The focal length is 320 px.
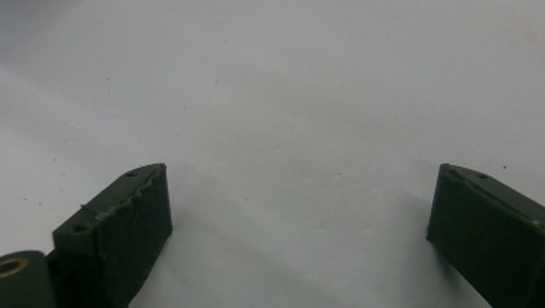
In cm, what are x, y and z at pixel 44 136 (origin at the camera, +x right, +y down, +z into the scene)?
(-11.0, -0.9, 15.2)

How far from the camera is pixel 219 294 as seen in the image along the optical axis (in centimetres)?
12.0

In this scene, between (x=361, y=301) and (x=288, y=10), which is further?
(x=288, y=10)

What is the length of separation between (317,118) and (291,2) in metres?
0.076

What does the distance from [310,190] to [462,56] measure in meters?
0.102

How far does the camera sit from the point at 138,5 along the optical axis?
182 millimetres

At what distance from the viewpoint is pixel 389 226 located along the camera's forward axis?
0.412 ft

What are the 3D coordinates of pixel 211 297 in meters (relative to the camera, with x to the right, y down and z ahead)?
(-0.023, 0.054, 0.120)

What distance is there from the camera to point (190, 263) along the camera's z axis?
4.93 inches

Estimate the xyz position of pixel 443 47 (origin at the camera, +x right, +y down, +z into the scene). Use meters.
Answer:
(0.085, -0.053, 0.159)

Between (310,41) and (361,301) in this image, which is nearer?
(361,301)

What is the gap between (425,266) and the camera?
0.120 meters

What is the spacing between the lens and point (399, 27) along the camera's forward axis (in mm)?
167

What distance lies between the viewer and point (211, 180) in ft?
0.450

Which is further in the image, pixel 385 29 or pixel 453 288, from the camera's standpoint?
pixel 385 29

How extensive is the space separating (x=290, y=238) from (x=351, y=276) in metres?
0.027

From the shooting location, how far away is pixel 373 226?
12.6cm

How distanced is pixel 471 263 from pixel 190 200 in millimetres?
103

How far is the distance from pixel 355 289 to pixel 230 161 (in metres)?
0.072

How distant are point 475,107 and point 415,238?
6.8 cm

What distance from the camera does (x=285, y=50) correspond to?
164 mm
